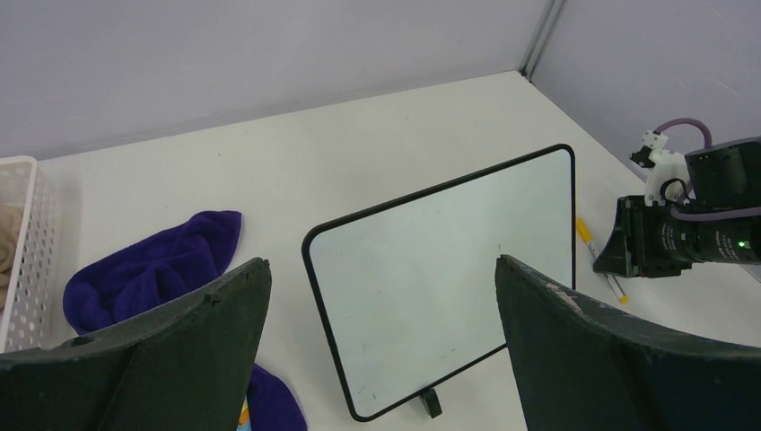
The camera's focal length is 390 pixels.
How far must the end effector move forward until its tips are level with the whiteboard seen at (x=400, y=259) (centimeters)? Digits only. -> 10.8
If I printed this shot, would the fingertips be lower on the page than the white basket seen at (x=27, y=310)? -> no
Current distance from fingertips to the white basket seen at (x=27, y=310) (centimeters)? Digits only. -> 42.4
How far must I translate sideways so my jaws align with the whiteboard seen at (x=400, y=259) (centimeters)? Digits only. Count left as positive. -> -1.5
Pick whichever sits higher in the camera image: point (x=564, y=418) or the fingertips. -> the fingertips
